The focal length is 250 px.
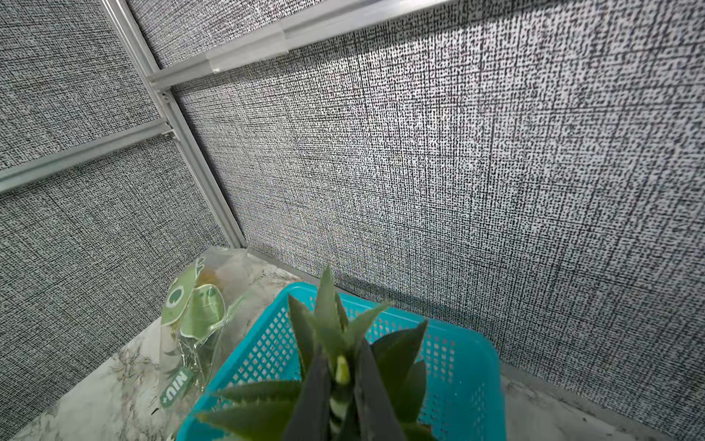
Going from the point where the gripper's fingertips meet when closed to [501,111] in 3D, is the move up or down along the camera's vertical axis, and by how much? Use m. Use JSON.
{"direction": "up", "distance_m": 0.149}

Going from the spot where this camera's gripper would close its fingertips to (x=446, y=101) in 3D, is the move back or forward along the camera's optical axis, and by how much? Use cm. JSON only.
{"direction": "forward", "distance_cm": 18.3}

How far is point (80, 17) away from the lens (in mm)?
499

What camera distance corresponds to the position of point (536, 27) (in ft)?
0.682

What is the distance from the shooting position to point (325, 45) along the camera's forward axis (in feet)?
1.074

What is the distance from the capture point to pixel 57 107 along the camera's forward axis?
497 mm

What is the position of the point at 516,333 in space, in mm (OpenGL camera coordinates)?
(266, -171, -378)

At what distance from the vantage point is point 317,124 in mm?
412

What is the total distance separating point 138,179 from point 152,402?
0.468 metres

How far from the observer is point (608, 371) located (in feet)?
1.059

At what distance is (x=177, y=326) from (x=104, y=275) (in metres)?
0.288

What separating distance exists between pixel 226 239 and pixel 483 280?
760mm

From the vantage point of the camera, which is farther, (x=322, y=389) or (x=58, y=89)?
(x=58, y=89)

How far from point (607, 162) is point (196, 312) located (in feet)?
1.958

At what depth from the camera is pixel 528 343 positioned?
37.3 cm

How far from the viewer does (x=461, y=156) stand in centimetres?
30.1

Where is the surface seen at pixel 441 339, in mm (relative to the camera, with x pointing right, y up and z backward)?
(139, -166, -350)

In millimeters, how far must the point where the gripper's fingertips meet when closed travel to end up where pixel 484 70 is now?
273

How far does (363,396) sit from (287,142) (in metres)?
0.462

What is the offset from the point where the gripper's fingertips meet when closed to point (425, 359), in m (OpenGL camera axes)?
(0.125, -0.157, -0.282)

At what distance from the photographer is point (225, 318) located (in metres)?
0.446

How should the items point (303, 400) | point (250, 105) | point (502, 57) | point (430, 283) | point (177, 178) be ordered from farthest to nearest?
1. point (177, 178)
2. point (250, 105)
3. point (430, 283)
4. point (502, 57)
5. point (303, 400)

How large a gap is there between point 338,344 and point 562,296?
0.366m

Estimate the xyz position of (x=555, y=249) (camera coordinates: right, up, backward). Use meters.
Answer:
(0.252, -0.039, -0.293)

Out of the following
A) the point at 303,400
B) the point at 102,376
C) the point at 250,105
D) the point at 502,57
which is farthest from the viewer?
the point at 102,376

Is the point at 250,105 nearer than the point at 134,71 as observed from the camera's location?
Yes

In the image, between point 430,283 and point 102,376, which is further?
point 102,376
